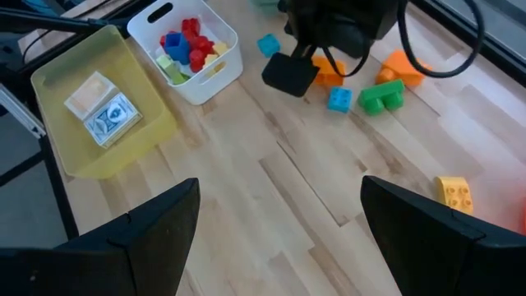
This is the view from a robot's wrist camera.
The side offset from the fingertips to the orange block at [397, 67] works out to 8.0 in to the right.
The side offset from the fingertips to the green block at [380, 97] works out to 6.8 in to the right.
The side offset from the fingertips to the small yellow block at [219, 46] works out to 3.5 in to the left.
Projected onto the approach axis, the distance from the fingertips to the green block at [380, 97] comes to 12.5 in.
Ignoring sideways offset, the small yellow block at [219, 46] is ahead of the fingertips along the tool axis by 16.8 in.
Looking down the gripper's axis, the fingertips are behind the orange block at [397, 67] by 13.5 in.
